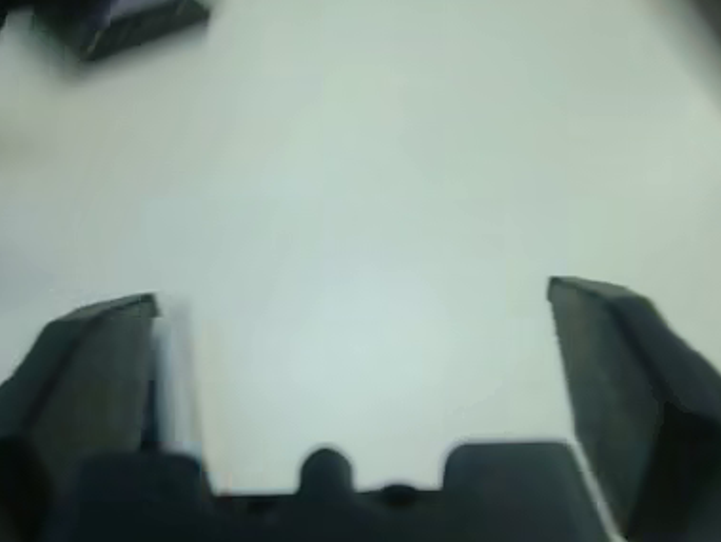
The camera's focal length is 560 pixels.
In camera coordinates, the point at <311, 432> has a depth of 24.9 centimeters.
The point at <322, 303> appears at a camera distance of 29.2 centimeters.
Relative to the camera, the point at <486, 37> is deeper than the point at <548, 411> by 19.6 centimeters.
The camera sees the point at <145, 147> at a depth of 31.8 centimeters.
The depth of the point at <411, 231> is 33.9 centimeters.
